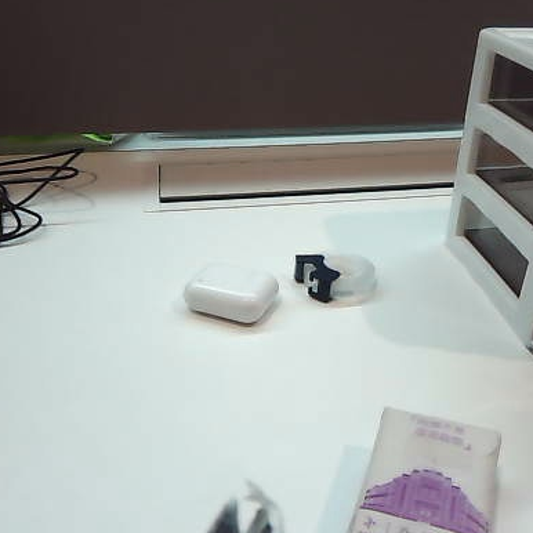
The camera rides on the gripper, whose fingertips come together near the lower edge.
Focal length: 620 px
Is 140 mm more than the distance from the fingertips to the dark clip @ (334, 275)? Answer yes or no.
no
Left or right of the gripper: the small white rounded case @ (229, 293)?
left
What's the along-axis gap between the gripper tips and the small white rounded case @ (229, 293) (millimetres)? Just the number.
271
